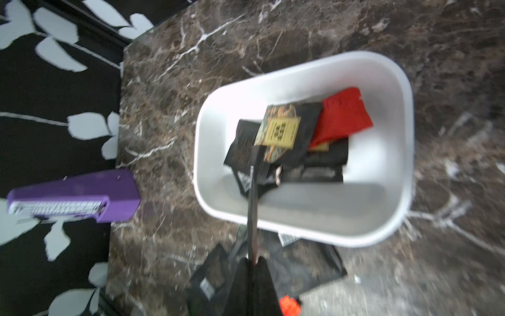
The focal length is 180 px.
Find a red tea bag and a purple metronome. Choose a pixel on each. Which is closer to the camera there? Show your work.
Red tea bag: pixel (344, 117), depth: about 19.2 cm
Purple metronome: pixel (100, 194), depth: about 39.7 cm
Compare the depths: 19.2 < 39.7
Answer: red tea bag
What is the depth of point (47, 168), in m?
0.443
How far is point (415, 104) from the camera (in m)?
0.186
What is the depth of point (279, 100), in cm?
25.0
